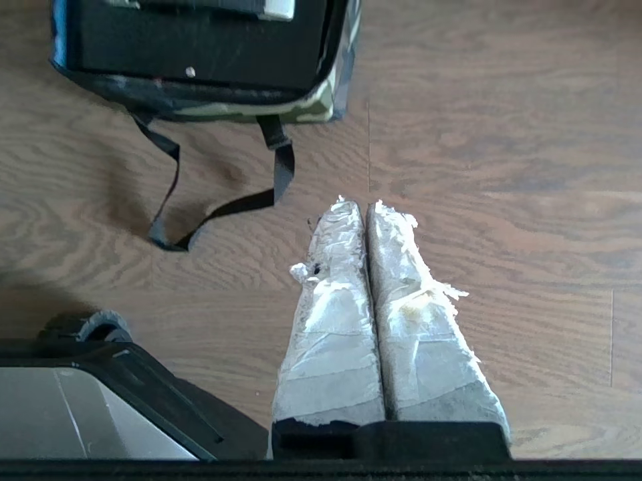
(1) Depth comparison between the point at (275, 198) and the bag located at (303, 109): which is farther?
Solution: the point at (275, 198)
(2) Need depth of the point at (640, 97) from the camera.
Solution: approximately 55.7 centimetres
(3) Range to the point at (255, 280)?
Solution: approximately 60.0 centimetres
(4) how far away is the point at (255, 280) from the bag located at (303, 109)
Solution: approximately 24.9 centimetres
(5) what is distance of the point at (134, 155) to the camera
Solution: approximately 60.8 centimetres
(6) Quick check: how far is the point at (138, 28) from the point at (640, 97)?
Solution: approximately 62.3 centimetres
(7) What depth does the camera see the point at (201, 97) at?
Solution: approximately 44.1 centimetres
(8) does the point at (114, 382) sit further than 46 centimetres away from the lens
Solution: no
